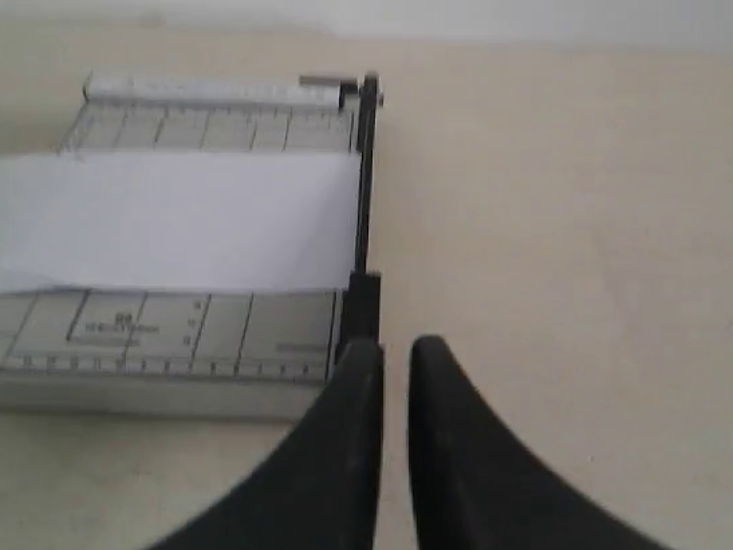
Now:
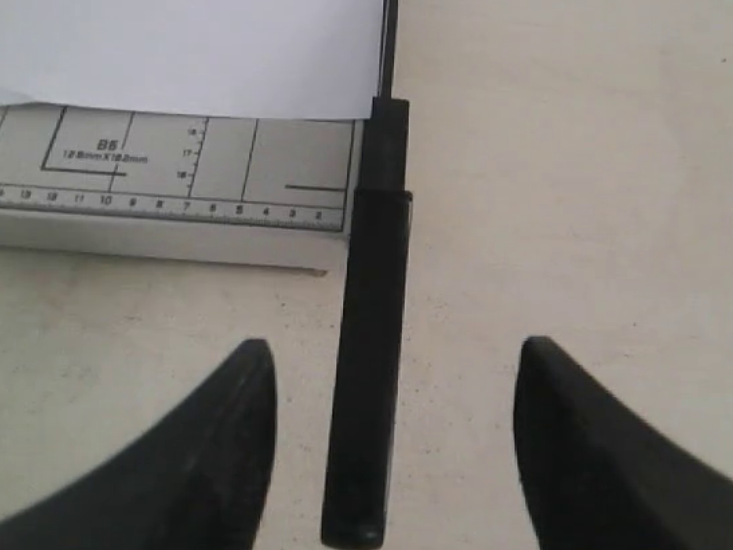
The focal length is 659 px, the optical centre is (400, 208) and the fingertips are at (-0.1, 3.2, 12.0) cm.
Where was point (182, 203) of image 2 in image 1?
[187, 364]
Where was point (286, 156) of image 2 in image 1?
[277, 322]
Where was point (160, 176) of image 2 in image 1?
[168, 343]
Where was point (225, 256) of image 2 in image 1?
[221, 411]
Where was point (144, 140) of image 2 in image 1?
[155, 314]
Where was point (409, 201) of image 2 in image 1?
[382, 352]
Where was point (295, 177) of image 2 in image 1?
[285, 339]
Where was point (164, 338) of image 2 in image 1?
[164, 489]
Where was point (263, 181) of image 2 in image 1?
[257, 343]
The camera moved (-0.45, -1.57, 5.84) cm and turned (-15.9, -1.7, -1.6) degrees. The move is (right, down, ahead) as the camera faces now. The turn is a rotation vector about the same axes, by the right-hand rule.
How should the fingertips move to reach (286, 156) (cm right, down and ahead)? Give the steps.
In image 1: (277, 322)
Lens distortion: small
Corrected for the turn = (277, 322) rotated by (15.9, 1.7, 1.6) degrees = (298, 134)
Disparity in y = 134 - 156 = -22 px
Pixels from centre = 134 - 208 = -74 px
Depth = (focal length · move down - pixels from centre · move ahead) / disparity = (659 · (-1.57) - (-74) · 5.84) / (-22) = (-1034.63 - (-432.16)) / (-22) = -602.47 / (-22) = 27.4 cm
Right of the camera = (x - centre x) · depth / focal length = (286 - 400) · 27.4 / 659 = -4.7 cm
Down from the camera = (y - centre y) · depth / focal length = (156 - 208) · 27.4 / 659 = -2.2 cm
Offset = (right, down, depth) - fingertips = (-4.7, -2.2, 27.4) - (-0.1, 3.2, 12.0) = (-4.6, -5.4, 15.4) cm
Would the fingertips close on that exact spot? no
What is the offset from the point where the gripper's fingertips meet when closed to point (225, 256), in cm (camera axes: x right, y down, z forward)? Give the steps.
In image 1: (221, 411)
Lens distortion: small
Corrected for the turn = (221, 411) rotated by (15.9, 1.7, 1.6) degrees = (246, 217)
Disparity in y = 217 - 256 = -39 px
Pixels from centre = 217 - 208 = 9 px
Depth = (focal length · move down - pixels from centre · move ahead) / disparity = (659 · (-1.57) - 9 · 5.84) / (-39) = (-1034.63 - 52.56) / (-39) = -1087.19 / (-39) = 27.9 cm
Right of the camera = (x - centre x) · depth / focal length = (225 - 400) · 27.9 / 659 = -7.4 cm
Down from the camera = (y - centre y) · depth / focal length = (256 - 208) · 27.9 / 659 = 2.0 cm
Offset = (right, down, depth) - fingertips = (-7.4, 2.0, 27.9) - (-0.1, 3.2, 12.0) = (-7.3, -1.2, 15.9) cm
Would the fingertips close on that exact spot? no
